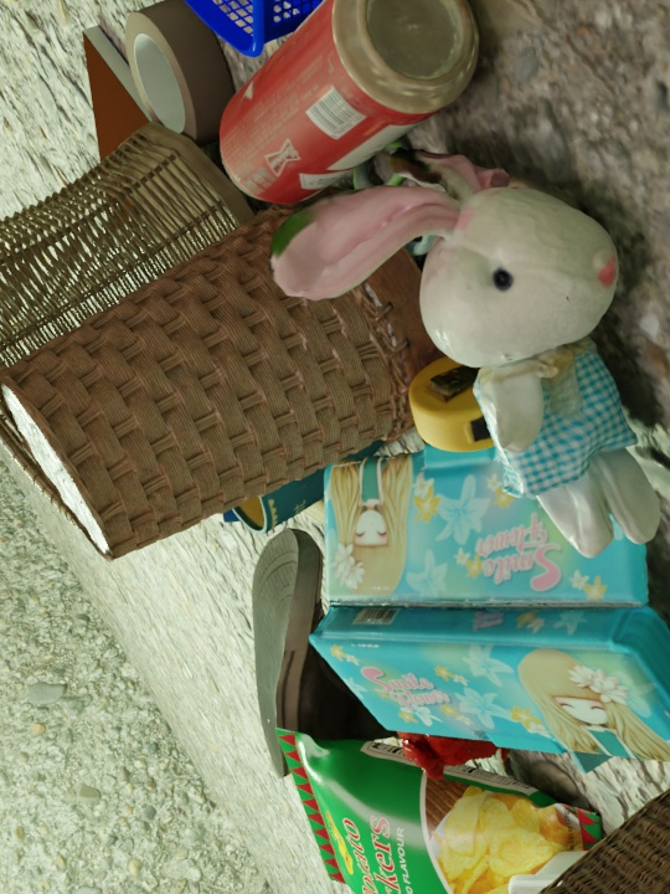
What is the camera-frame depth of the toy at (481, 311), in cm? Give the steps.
Opposite edges: (296, 210), (657, 530)
Real size across the view ≈ 20.2 cm
Apparent size = √((657 − 296)² + (530 − 210)²) = 482 px
Focal length ≈ 1140 px
Distance from the camera = focal length × real size ÷ apparent size = 1140 × 20.2 ÷ 482 = 47.8 cm
